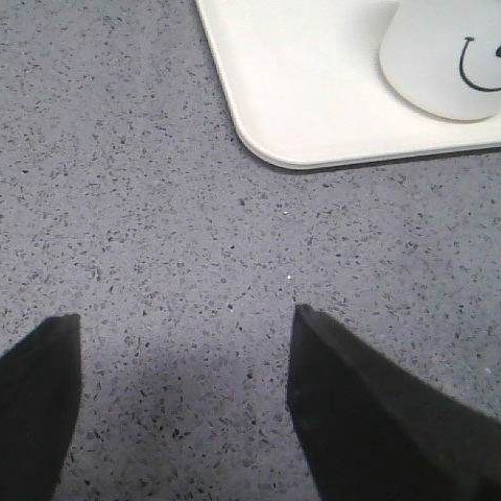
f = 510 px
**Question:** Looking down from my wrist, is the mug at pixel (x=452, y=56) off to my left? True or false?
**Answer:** false

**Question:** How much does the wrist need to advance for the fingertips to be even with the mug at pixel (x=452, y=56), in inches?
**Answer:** It's 7.9 in.

